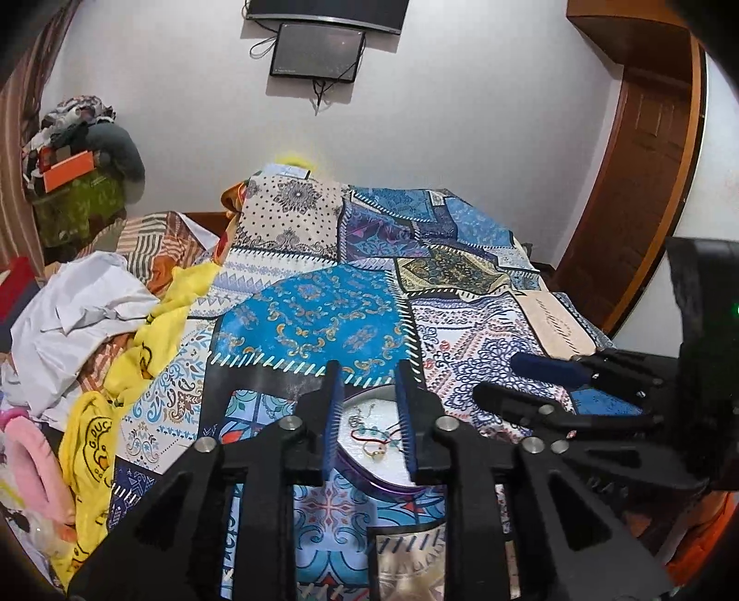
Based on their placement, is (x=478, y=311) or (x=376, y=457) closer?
(x=376, y=457)

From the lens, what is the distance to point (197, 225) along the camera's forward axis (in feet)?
2.557

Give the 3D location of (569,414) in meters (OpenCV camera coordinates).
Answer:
(0.092, 0.054, 0.100)

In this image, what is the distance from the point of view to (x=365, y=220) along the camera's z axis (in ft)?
2.181

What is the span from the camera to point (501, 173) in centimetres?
152.1

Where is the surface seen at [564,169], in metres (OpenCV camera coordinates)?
(1.388, -0.921, 1.536)

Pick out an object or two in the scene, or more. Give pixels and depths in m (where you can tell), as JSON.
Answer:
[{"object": "tray", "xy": [364, 476], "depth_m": 0.174}, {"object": "patchwork bedspread", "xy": [323, 319], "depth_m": 0.328}, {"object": "wooden door", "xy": [646, 161]}]

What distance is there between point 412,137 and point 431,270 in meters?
1.142

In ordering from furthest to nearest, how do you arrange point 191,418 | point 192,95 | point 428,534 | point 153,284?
point 192,95, point 153,284, point 191,418, point 428,534

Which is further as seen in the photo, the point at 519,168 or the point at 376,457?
the point at 519,168

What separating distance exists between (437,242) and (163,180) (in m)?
1.456

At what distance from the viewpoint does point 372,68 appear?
104.6 cm

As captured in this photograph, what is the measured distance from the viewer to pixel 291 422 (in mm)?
80

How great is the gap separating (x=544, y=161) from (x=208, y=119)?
201.9 centimetres

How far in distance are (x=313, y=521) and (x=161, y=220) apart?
0.968 metres

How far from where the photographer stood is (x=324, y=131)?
1226 mm

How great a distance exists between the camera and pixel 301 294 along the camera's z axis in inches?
13.63

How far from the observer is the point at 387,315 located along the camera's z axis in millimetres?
358
